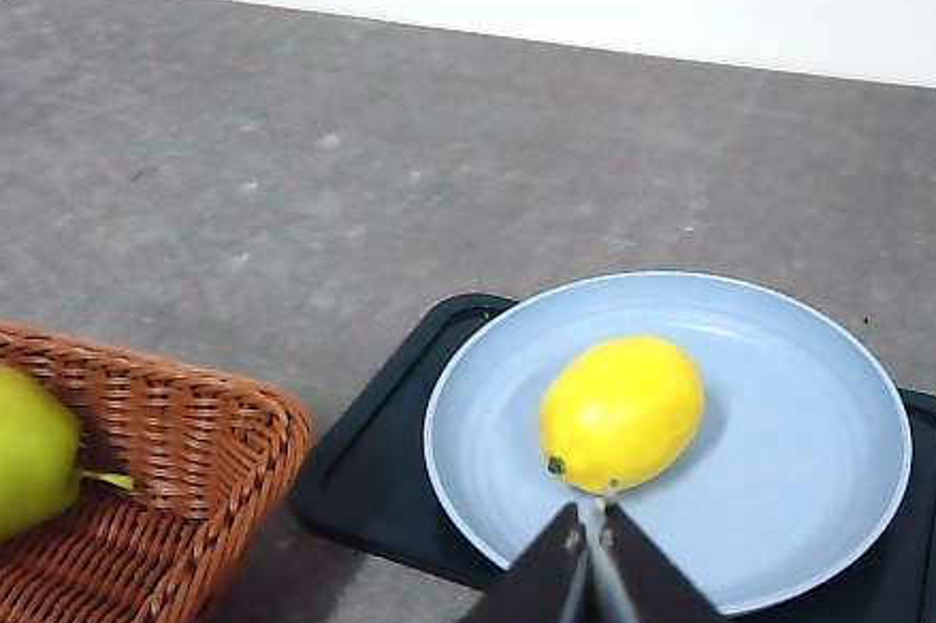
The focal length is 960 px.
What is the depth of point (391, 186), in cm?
59.9
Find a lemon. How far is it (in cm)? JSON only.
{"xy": [621, 414], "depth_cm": 36.2}
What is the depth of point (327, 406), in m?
0.446
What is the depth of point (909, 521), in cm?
38.3
